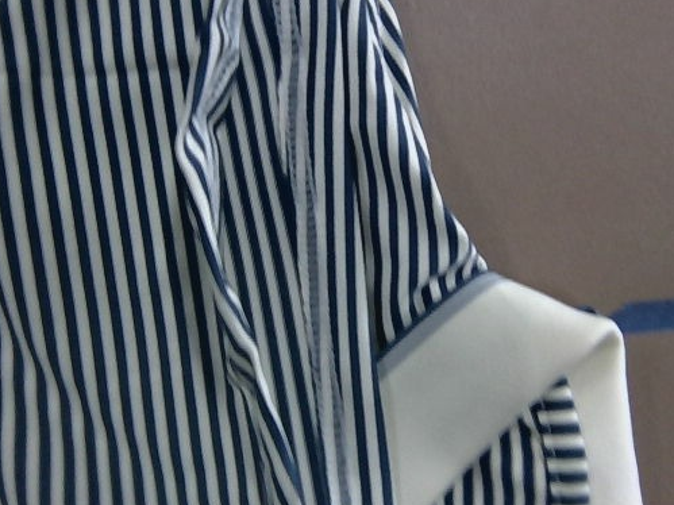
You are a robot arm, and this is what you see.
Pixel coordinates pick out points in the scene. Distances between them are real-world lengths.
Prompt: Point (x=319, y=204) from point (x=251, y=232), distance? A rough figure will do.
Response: 2 centimeters

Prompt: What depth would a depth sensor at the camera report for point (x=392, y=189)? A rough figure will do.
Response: 19 centimeters

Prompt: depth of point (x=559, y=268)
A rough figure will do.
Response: 20 centimeters

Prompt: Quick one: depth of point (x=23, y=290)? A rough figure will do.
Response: 19 centimeters

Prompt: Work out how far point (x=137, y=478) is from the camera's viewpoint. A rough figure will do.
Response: 18 centimeters

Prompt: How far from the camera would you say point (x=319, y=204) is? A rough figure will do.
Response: 19 centimeters

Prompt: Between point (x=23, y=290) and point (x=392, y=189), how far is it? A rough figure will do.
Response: 11 centimeters

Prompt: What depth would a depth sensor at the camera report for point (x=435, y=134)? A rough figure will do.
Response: 20 centimeters

